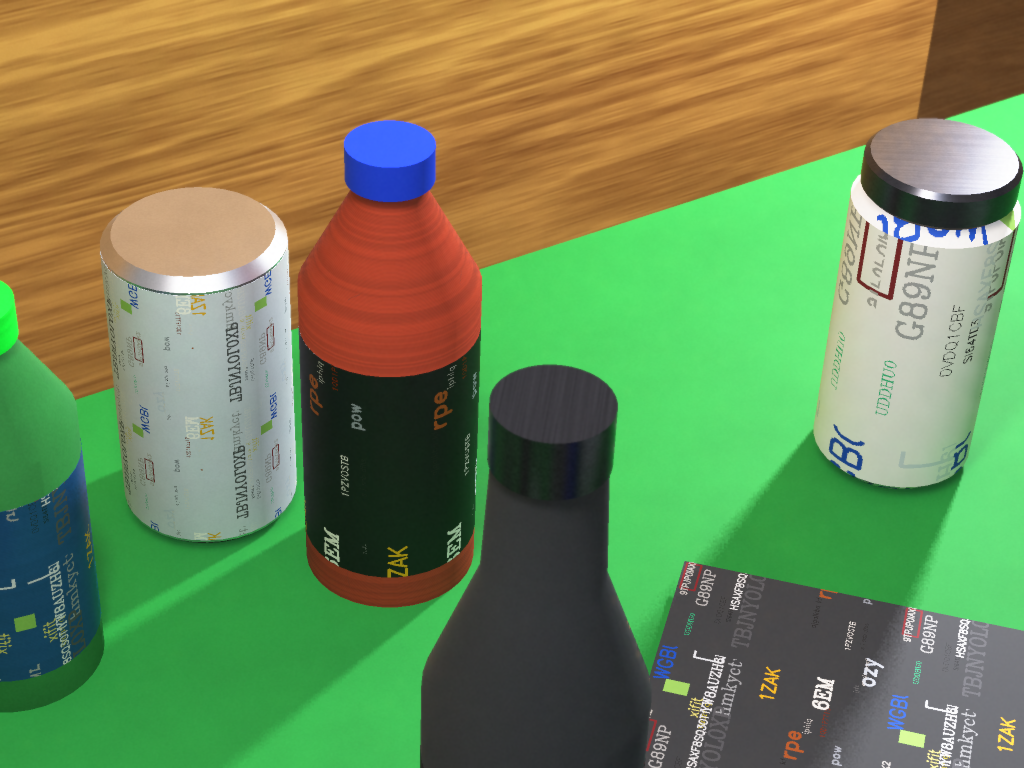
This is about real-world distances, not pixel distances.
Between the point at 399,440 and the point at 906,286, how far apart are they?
0.198m

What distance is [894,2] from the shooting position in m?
1.159

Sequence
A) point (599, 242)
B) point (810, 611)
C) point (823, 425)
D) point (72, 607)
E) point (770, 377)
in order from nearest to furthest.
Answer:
point (72, 607)
point (810, 611)
point (823, 425)
point (770, 377)
point (599, 242)

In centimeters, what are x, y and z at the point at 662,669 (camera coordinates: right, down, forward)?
(5.3, 10.0, 72.1)

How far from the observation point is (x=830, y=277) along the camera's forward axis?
93.6 centimetres

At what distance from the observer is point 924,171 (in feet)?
2.445

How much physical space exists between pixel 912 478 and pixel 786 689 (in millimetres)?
131

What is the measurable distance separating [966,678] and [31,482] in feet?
1.076

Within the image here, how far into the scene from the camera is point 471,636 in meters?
0.510

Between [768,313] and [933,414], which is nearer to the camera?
[933,414]

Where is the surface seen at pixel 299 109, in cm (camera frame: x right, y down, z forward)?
(-10.0, -13.0, 97.2)

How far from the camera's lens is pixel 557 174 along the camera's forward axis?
3.569 ft

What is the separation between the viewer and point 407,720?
2.330 feet

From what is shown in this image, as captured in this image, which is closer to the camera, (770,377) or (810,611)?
(810,611)

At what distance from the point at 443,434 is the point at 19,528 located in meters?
0.147

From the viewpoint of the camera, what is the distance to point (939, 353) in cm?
77.1

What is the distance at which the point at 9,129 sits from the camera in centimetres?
89.3

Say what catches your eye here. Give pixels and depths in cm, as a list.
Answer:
- jar (917, 301): 75.7 cm
- bottle (389, 380): 69.1 cm
